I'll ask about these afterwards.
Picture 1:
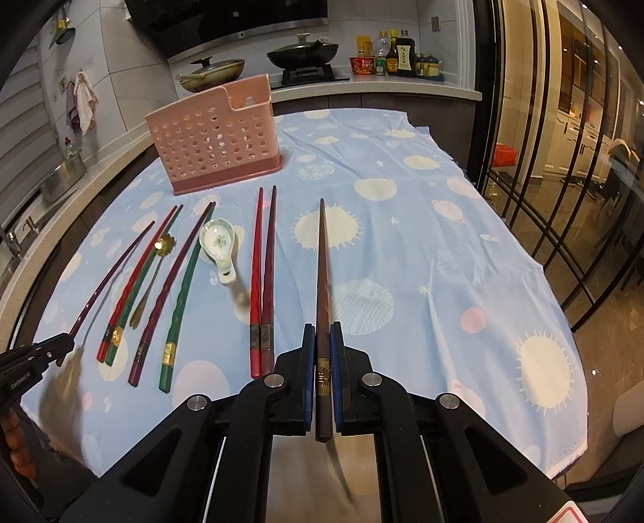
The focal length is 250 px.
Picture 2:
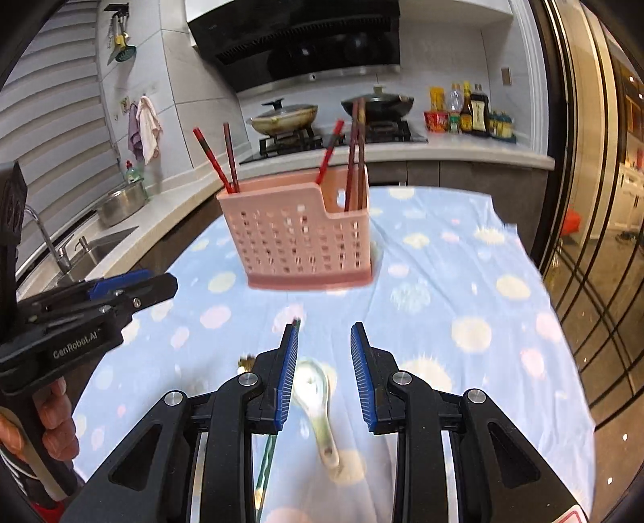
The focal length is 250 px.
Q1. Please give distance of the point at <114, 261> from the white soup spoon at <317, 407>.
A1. Just about 0.546 meters.

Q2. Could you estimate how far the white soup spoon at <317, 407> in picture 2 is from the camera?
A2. It's roughly 0.210 meters from the lens.

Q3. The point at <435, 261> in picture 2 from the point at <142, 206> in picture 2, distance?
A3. Straight line: 1.077 meters.

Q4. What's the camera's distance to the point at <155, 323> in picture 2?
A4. 0.333 meters.

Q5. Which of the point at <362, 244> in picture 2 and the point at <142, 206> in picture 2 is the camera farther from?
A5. I think the point at <142, 206> in picture 2.

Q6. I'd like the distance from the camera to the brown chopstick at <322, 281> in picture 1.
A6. It's about 0.174 meters away.

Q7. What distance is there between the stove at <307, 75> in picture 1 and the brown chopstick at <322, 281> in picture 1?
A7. approx 1.121 meters

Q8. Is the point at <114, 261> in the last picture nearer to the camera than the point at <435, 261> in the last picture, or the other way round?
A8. The point at <435, 261> in the last picture is closer.

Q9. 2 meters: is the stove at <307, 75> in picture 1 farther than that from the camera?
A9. Nope

